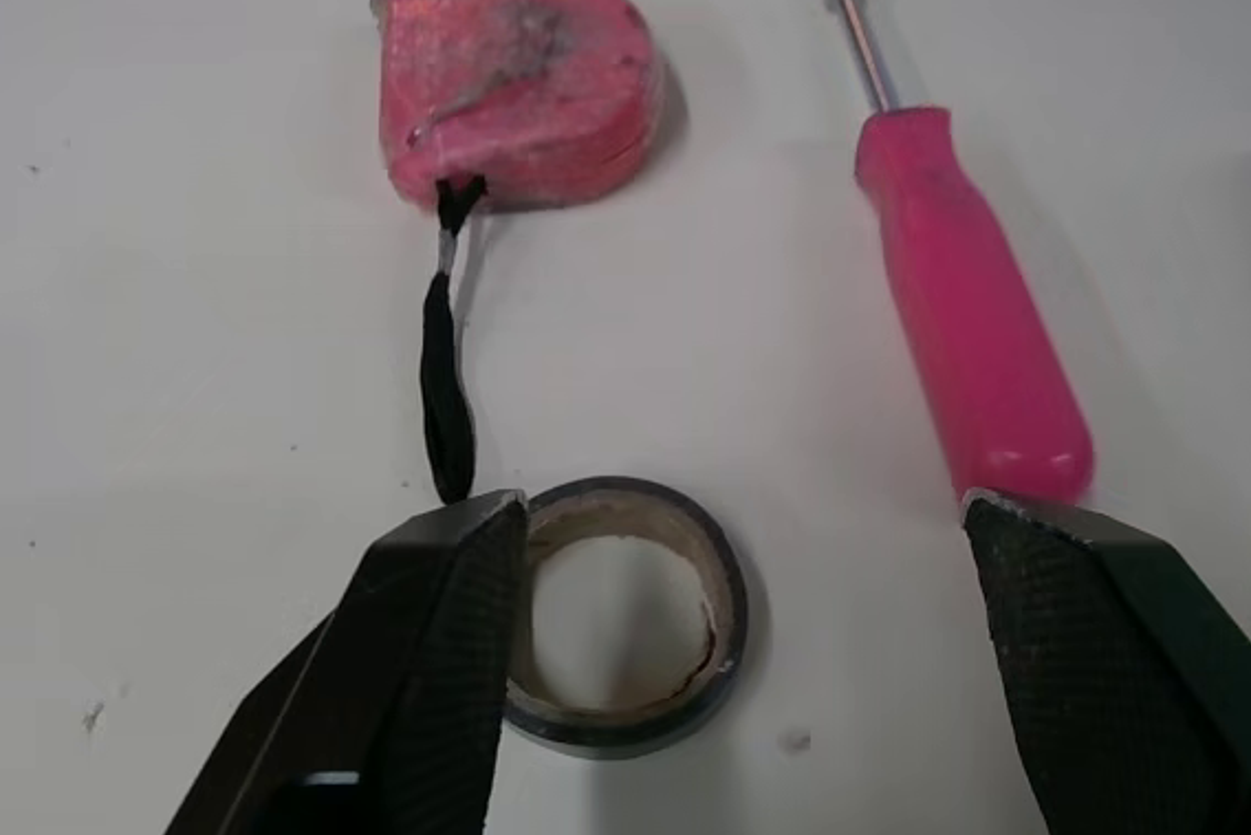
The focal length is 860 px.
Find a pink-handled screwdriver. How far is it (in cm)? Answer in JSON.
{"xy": [965, 322], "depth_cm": 13.8}
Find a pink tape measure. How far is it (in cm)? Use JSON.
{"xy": [514, 89], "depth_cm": 16.8}
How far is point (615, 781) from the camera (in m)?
0.116
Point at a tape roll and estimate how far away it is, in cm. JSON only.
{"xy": [619, 732], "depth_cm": 11.5}
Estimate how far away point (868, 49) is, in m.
0.191
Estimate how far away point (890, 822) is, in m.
0.112
